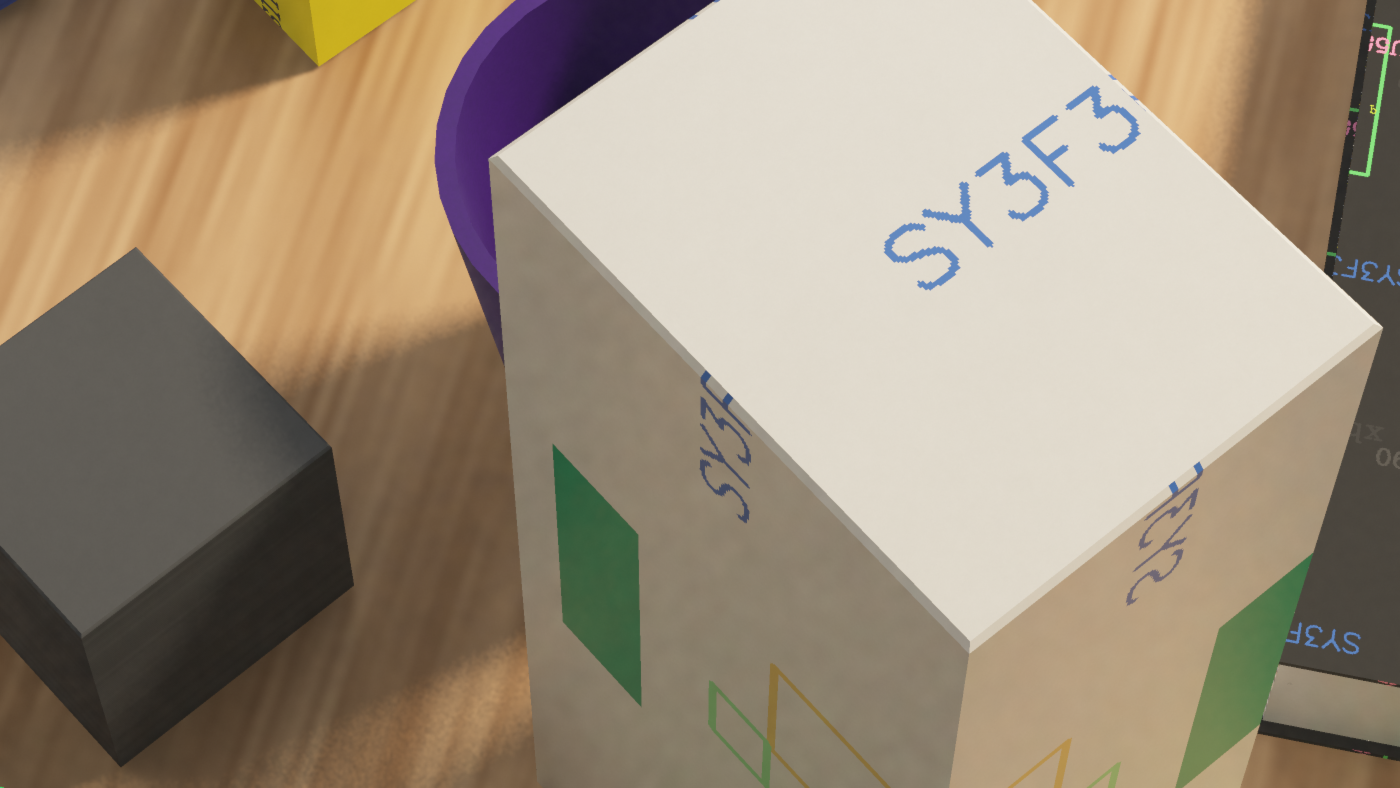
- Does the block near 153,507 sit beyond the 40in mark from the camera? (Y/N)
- N
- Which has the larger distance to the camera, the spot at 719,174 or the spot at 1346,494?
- the spot at 1346,494
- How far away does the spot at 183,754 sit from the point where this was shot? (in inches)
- 24.2in
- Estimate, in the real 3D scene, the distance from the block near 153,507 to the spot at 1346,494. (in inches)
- 7.2in
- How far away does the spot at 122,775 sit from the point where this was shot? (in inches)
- 24.1in
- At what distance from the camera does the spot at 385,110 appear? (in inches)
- 26.5in
